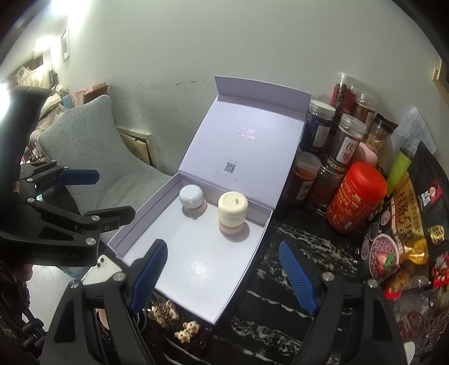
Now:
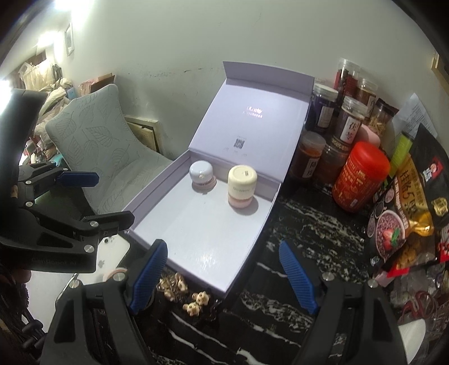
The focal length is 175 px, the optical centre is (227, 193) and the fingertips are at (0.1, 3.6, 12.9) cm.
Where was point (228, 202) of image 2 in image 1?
[218, 229]
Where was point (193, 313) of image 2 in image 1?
[184, 340]
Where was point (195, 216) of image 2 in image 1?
[185, 243]
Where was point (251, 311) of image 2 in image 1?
[241, 337]
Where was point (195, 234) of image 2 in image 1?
[185, 261]
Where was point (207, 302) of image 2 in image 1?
[197, 331]
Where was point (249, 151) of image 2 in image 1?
[240, 176]
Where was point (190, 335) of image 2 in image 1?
[183, 358]
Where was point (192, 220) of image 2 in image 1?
[183, 247]
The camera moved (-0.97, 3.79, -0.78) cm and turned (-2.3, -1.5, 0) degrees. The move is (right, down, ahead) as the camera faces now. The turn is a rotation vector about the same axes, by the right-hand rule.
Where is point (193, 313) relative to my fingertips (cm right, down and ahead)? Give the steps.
Match in image 1: (184, 340)
Lens distortion: too large to triangulate
Estimated depth: about 19.1 cm
Right of the camera: about -4.5 cm
Down from the camera: about 16.1 cm
From the fingertips = (right, down, depth) - fingertips = (-4.5, 16.1, 19.1) - (0.1, 3.6, 12.9) = (-4.6, 12.5, 6.2) cm
Would the fingertips close on that exact spot? no
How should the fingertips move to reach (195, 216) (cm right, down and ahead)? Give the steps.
Match in image 1: (185, 243)
Lens distortion: too large to triangulate
Estimated depth: about 33.9 cm
Right of the camera: about -6.3 cm
Down from the camera: about 4.6 cm
From the fingertips = (right, down, depth) - fingertips = (-6.3, 4.6, 33.9) - (0.1, 3.6, 12.9) = (-6.4, 1.0, 21.0) cm
Would the fingertips close on that exact spot? no
